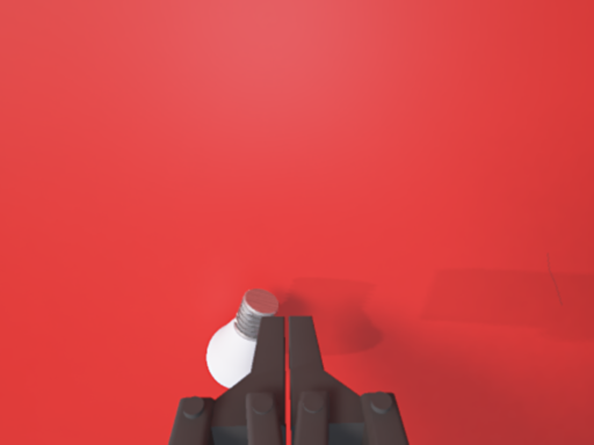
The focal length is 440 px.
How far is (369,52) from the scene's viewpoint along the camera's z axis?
4.30 inches

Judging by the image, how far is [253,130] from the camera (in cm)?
11.9

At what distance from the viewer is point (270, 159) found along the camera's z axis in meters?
0.123

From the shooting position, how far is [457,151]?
12.4 centimetres

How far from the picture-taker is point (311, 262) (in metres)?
0.143

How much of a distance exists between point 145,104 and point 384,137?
64 mm

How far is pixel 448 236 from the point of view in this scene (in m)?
0.140

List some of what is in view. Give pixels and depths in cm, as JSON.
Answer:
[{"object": "bulb", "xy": [239, 337], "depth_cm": 13.8}]

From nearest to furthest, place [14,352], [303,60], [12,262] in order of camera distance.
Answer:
1. [303,60]
2. [12,262]
3. [14,352]

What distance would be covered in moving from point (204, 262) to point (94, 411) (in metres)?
0.092

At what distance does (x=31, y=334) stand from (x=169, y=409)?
2.42 inches

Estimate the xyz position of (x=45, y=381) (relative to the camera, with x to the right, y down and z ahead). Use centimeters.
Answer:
(-9.7, 6.2, 16.9)

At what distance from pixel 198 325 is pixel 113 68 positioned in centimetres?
8.9

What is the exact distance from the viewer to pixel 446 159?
125 mm

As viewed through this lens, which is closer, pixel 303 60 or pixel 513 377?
pixel 303 60

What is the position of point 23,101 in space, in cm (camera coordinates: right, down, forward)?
(-7.0, -3.1, 11.2)

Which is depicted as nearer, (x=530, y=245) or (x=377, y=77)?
(x=377, y=77)

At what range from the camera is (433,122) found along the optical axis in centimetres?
11.9
